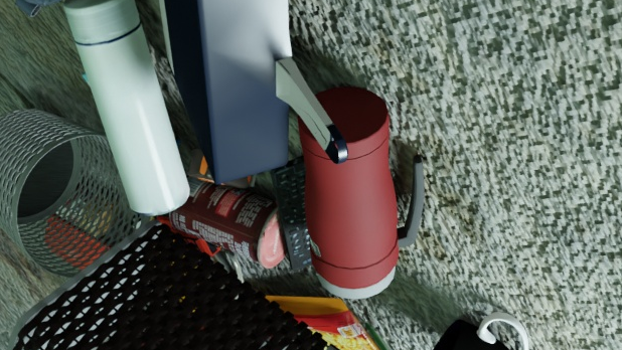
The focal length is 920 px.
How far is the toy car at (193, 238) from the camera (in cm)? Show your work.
Edge pixels: (158, 216), (222, 256)
Real size across the view ~ 8.9 cm
Size in the image = sqrt((222 - 158)**2 + (256 - 216)**2) = 75 px
Depth = focal length * real size / size in the image = 920 * 8.9 / 75 = 109.2 cm
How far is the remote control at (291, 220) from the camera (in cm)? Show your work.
Edge pixels: (290, 160), (297, 270)
Real size across the view ~ 11.2 cm
Size in the image = sqrt((297 - 290)**2 + (270 - 160)**2) = 110 px
Depth = focal length * real size / size in the image = 920 * 11.2 / 110 = 93.7 cm
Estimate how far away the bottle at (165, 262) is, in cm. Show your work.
Edge pixels: (167, 222), (168, 319)
Real size across the view ~ 12.0 cm
Size in the image = sqrt((168 - 167)**2 + (319 - 222)**2) = 97 px
Depth = focal length * real size / size in the image = 920 * 12.0 / 97 = 113.8 cm
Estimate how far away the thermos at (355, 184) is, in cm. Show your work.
Edge pixels: (354, 86), (374, 295)
Real size across the view ~ 19.0 cm
Size in the image = sqrt((374 - 354)**2 + (295 - 86)**2) = 210 px
Depth = focal length * real size / size in the image = 920 * 19.0 / 210 = 83.2 cm
